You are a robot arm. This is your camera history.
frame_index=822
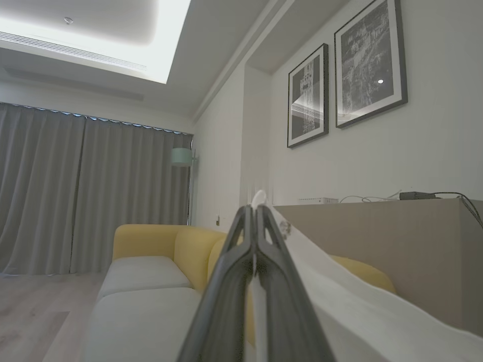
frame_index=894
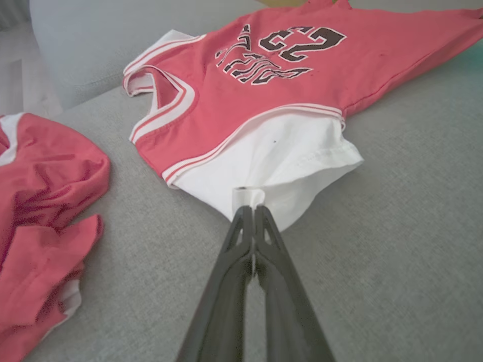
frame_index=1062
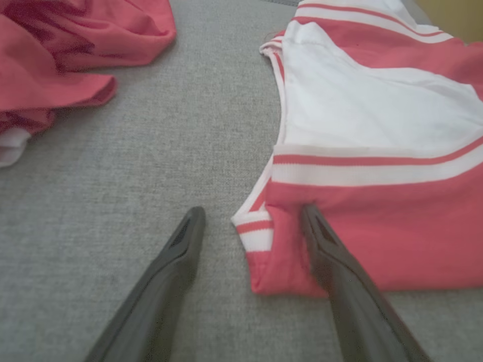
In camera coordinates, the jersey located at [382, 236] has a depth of 0.1 meters.
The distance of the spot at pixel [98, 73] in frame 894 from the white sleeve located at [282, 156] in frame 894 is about 0.5 meters.
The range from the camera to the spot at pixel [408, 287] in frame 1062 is 0.1 meters.
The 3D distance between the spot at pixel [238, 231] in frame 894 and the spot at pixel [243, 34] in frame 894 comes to 0.3 meters.
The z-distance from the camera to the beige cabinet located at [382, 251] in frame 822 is 0.8 meters.
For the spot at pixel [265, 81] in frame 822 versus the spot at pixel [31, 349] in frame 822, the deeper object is the spot at pixel [265, 81] in frame 822.
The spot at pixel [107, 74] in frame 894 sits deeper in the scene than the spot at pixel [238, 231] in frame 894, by 0.4 meters.
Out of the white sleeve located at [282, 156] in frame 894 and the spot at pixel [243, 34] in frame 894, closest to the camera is the white sleeve located at [282, 156] in frame 894.
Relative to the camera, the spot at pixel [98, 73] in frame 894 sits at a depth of 0.5 meters.
